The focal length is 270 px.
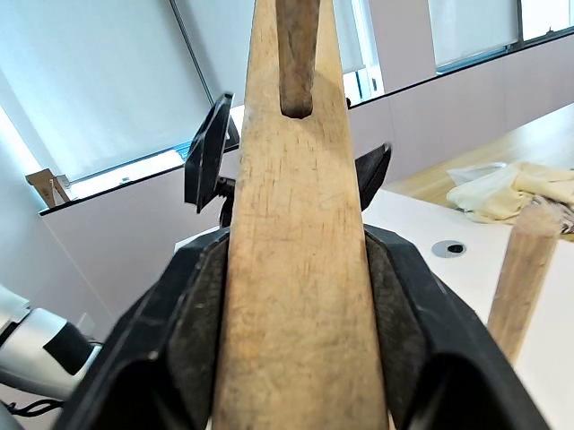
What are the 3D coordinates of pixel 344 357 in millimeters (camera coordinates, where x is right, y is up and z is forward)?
(13, -32, 66)

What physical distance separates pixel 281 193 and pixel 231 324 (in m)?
0.04

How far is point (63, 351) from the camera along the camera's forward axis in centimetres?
30.1

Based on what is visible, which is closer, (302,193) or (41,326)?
(302,193)

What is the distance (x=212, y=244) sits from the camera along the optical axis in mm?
74

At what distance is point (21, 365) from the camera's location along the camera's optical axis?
0.915 ft

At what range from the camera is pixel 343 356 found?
67 mm

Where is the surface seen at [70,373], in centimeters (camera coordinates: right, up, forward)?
(-24.5, -16.3, 30.0)

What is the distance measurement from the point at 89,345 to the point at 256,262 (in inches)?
14.62

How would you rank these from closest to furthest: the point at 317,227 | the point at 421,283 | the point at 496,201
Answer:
1. the point at 421,283
2. the point at 317,227
3. the point at 496,201

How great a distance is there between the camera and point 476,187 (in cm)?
58.1

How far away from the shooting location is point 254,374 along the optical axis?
6.5cm

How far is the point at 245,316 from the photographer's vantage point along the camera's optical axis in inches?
2.74

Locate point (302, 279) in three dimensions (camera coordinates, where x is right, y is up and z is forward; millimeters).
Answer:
(3, -15, 74)

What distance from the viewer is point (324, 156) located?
0.09m

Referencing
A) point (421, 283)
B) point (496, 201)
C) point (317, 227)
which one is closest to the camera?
point (421, 283)

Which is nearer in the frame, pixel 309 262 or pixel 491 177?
pixel 309 262

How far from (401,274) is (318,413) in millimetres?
37

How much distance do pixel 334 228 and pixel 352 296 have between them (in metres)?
0.02

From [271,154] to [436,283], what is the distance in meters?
0.06

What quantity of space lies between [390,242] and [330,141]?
0.04m

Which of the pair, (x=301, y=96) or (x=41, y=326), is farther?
(x=41, y=326)

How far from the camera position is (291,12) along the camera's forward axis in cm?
6.9
